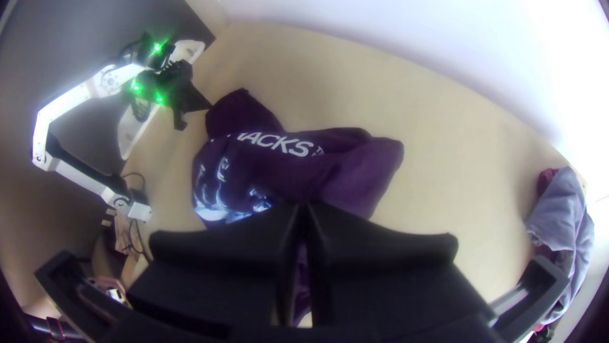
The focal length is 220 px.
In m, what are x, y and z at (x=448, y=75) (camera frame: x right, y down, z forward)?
(0.378, -0.185, 0.461)

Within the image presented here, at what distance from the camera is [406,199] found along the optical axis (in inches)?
11.96

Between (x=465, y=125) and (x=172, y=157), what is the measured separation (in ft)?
2.246

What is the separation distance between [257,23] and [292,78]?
0.335 metres

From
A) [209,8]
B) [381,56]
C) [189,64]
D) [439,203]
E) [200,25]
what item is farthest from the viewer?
[200,25]

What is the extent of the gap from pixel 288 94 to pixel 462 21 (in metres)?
0.418

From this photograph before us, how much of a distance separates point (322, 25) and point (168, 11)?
1313 mm

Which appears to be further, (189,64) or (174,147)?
(174,147)

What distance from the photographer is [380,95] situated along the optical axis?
388 millimetres

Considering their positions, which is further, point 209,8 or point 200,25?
point 200,25

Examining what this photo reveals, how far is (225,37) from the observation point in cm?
67.4

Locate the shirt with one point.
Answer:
(355, 171)

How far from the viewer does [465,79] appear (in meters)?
0.428

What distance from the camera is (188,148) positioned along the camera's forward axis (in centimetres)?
50.7

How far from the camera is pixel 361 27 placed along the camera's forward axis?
53.4cm

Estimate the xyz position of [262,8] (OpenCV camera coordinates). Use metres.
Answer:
(-0.168, -0.546, 0.733)

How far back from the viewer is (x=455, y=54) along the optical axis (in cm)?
39.4

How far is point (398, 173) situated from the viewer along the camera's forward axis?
0.323m
